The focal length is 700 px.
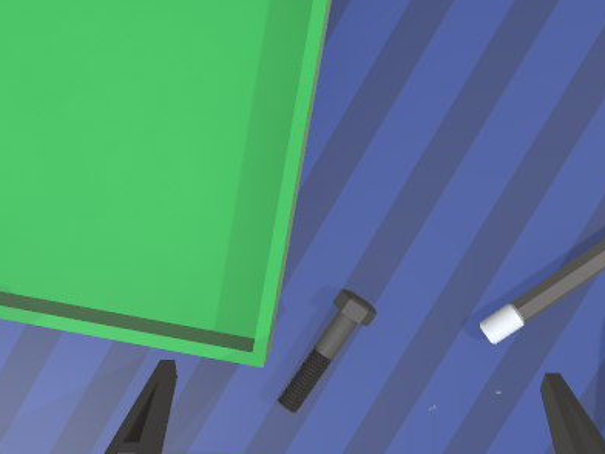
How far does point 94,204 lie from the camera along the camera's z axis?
0.238 meters

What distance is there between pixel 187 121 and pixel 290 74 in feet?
0.124

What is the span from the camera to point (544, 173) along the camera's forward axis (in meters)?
0.230

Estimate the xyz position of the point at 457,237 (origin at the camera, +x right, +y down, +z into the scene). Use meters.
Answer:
(0.052, 0.003, 0.233)

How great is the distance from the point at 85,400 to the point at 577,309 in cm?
17.3

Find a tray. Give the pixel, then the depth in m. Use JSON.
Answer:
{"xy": [119, 122], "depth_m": 0.235}

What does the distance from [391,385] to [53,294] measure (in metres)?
0.120

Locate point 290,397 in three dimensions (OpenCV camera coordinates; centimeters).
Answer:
(-0.4, 5.7, 23.2)

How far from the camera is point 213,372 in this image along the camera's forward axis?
0.797 feet

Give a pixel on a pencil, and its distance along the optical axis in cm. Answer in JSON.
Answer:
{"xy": [598, 258], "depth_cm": 22.3}

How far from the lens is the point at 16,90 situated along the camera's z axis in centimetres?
23.6

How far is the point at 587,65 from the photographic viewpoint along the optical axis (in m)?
0.226

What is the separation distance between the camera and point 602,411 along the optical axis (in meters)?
0.235

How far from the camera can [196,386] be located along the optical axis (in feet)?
0.800

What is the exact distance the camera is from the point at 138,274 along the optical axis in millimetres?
239

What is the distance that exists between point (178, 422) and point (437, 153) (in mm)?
129

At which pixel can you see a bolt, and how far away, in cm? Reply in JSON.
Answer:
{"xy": [327, 348], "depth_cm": 22.9}
